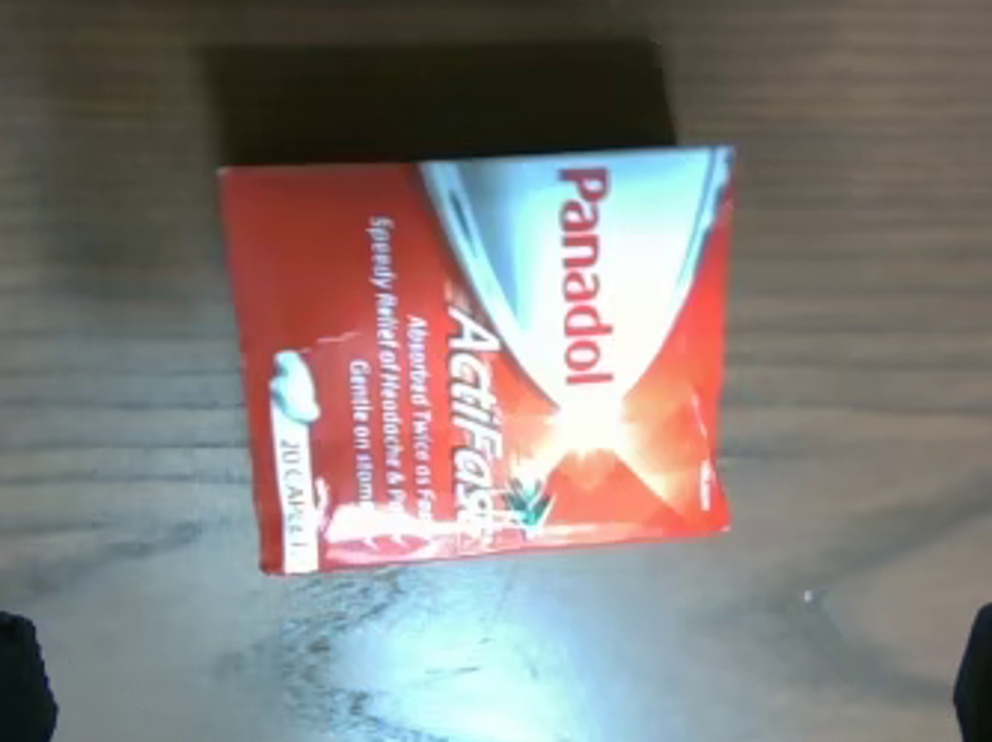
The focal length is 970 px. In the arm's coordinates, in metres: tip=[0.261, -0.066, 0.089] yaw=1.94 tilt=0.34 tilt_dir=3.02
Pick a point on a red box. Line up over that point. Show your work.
Red box: at (482, 298)
Going straight down, the gripper lands at: (402, 450)
Offset right in the image ≈ 0.013 m
Offset up in the image ≈ 0.026 m
Image right, in the arm's axes = (cos(yaw), sin(yaw)) = (cos(1.94), sin(1.94)) = (-0.361, 0.933)
Image up, in the arm's axes = (-sin(yaw), cos(yaw)) = (-0.933, -0.361)
Move = offset right * image right + offset up * image up = 0.013 * (-0.361, 0.933) + 0.026 * (-0.933, -0.361) = (-0.029, 0.003) m
New position = tip + move = (0.261, -0.066) + (-0.029, 0.003) = (0.232, -0.063) m
Distance to move = sqrt((-0.029)^2 + 0.003^2) = 0.029 m
Lined up already (within 0.02 m)? 0.029 >= 0.02, so no
